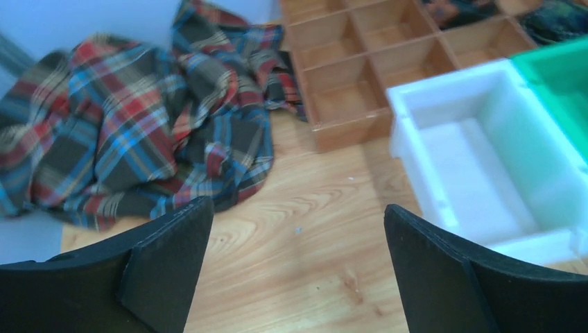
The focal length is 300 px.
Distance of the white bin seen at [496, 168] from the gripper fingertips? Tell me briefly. 27.3 centimeters from the fingertips.
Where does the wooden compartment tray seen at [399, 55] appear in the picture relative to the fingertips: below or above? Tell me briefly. In the picture, the wooden compartment tray seen at [399, 55] is above the fingertips.
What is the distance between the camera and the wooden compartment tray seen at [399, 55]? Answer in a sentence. That's 36.5 centimeters.
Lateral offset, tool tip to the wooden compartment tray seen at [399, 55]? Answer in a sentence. That's 11.8 centimeters to the right.
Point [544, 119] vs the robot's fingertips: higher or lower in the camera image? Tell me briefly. Point [544, 119] is higher in the camera image.
